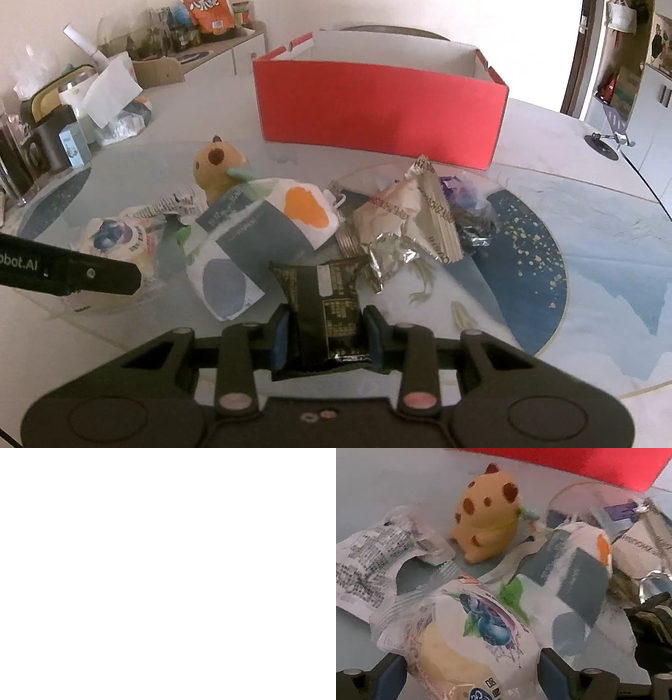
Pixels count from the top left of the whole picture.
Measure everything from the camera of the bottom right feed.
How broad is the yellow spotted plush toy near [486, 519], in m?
I'd estimate 0.046 m.

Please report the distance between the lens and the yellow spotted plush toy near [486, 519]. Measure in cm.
I'd say 22.6 cm.

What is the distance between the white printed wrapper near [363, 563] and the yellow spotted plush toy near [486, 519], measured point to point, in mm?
They're about 91 mm apart.

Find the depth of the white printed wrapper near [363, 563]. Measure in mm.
Maybe 226 mm.

